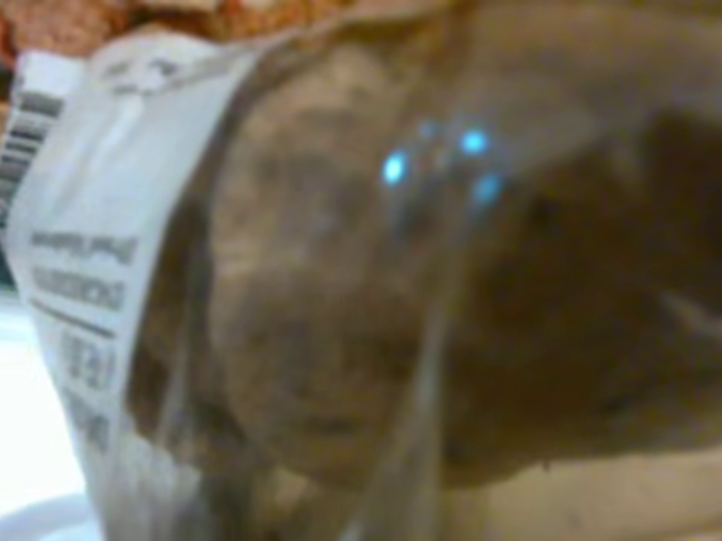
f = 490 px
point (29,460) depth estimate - 475 mm
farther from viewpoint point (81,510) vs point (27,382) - Point (81,510)
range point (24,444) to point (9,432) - 21 mm
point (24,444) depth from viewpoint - 467 mm
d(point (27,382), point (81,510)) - 179 mm
